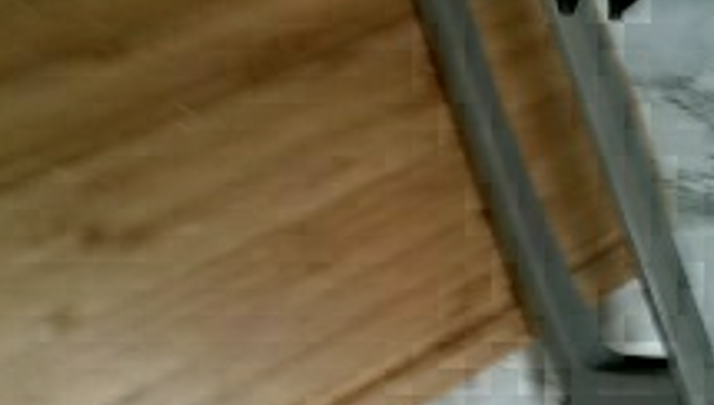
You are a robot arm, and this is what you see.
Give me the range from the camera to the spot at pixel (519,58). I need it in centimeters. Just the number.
41.1
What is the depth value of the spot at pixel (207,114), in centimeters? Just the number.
37.7
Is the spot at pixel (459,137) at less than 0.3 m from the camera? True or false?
false
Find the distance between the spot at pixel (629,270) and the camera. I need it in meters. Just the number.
0.408
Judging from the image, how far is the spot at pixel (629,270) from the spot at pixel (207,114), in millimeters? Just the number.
177
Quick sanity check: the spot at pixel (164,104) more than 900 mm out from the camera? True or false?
false
